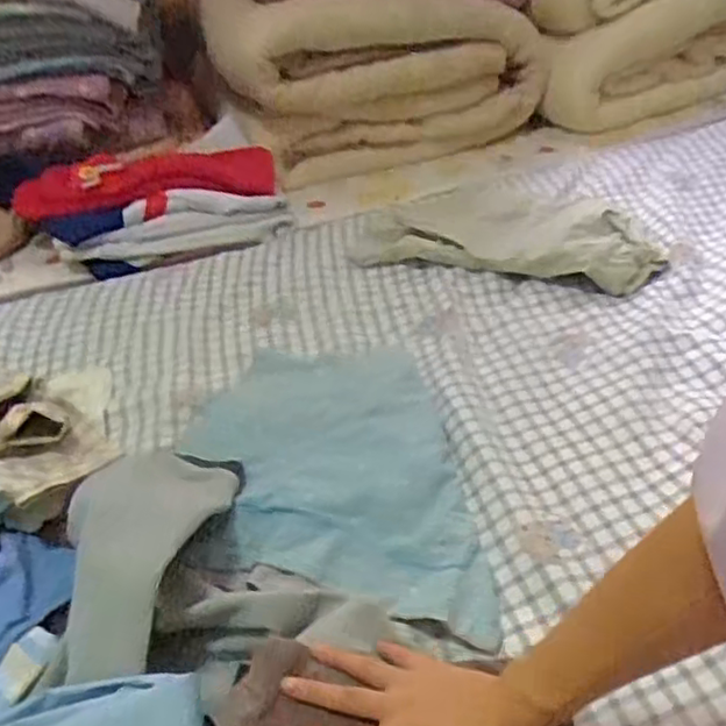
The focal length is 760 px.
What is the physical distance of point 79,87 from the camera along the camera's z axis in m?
1.25

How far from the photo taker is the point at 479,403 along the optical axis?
740mm

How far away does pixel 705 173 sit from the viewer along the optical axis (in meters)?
1.07

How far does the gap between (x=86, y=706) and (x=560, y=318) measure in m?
0.61

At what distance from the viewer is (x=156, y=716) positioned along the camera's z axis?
1.470 ft

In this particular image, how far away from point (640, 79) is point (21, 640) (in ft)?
3.84

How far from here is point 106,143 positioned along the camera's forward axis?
129.2 cm

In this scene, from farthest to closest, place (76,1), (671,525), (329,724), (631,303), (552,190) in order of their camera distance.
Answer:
(76,1) > (552,190) > (631,303) > (329,724) > (671,525)

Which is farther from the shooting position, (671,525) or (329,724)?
(329,724)

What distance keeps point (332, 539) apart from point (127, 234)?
2.233 feet

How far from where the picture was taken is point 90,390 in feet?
2.75

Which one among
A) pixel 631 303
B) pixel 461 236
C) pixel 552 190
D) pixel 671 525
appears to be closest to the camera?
pixel 671 525

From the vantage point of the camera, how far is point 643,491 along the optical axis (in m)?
0.63

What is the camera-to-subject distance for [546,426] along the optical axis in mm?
715

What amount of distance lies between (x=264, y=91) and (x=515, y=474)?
795 mm

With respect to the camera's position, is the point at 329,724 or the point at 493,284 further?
the point at 493,284

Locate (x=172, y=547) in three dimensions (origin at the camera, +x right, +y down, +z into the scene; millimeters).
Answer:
(-140, 136, 563)

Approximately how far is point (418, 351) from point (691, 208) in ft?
1.49

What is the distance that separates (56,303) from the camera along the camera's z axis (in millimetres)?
1038

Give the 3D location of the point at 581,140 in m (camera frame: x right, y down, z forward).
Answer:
(0.346, -0.350, 1.228)

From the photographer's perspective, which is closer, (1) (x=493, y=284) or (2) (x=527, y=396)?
(2) (x=527, y=396)

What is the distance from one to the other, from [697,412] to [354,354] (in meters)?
0.36

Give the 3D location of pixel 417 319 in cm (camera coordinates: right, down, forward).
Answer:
(6.3, -4.9, 89.1)
